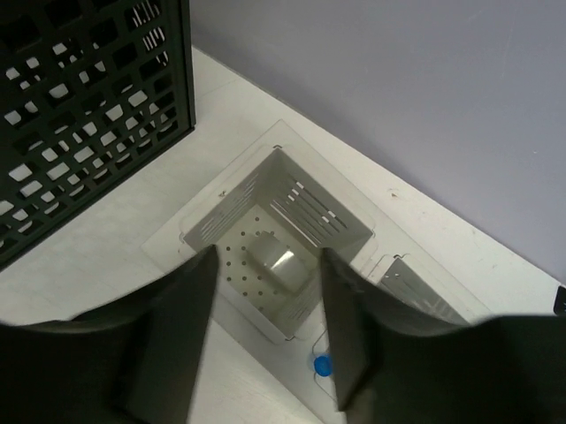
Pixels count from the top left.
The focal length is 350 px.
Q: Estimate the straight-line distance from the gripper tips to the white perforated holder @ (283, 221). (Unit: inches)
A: 5.2
